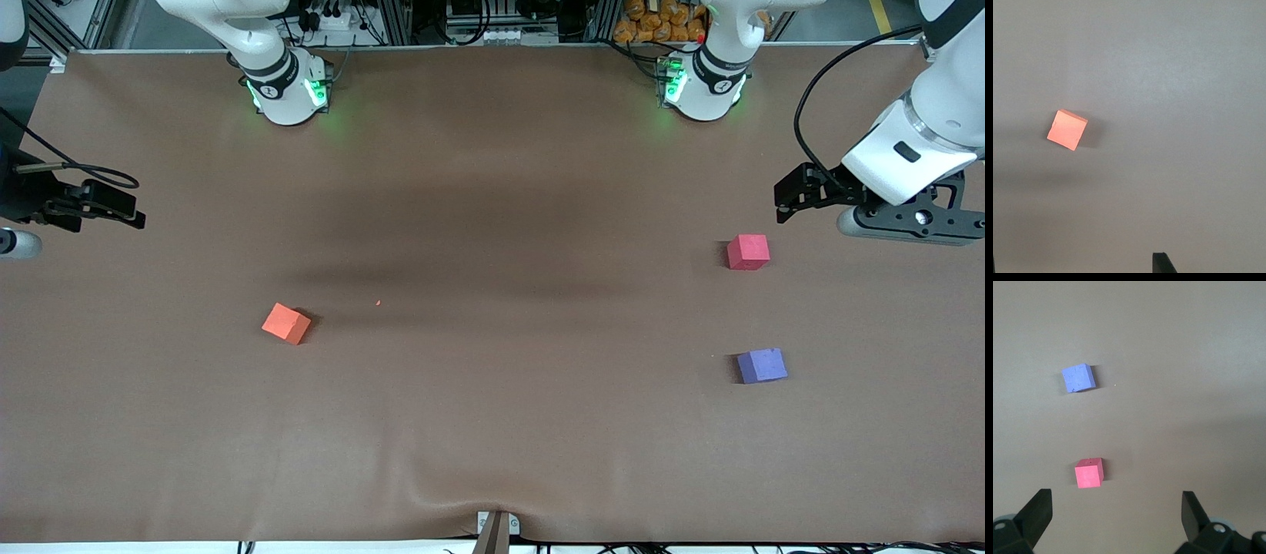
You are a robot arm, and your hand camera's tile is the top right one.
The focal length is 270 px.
shift to point the gripper at the orange block at column 1067, row 130	left by 33 mm, then up by 76 mm
the orange block at column 1067, row 130 offset from the fingertips along pointing direction	368 mm
